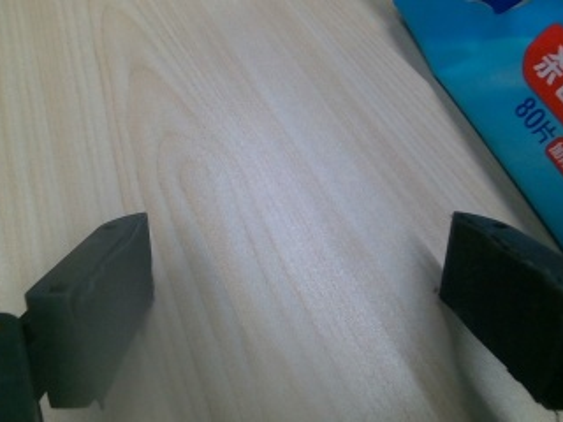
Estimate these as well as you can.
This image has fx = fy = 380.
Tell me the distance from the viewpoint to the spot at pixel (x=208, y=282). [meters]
0.104m.
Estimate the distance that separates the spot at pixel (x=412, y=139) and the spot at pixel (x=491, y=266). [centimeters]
6.4cm.
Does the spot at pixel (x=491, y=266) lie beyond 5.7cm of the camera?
Yep.
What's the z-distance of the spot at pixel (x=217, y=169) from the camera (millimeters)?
121mm.
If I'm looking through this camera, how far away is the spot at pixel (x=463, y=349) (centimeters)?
9.7cm.
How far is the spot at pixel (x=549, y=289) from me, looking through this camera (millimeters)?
62mm.
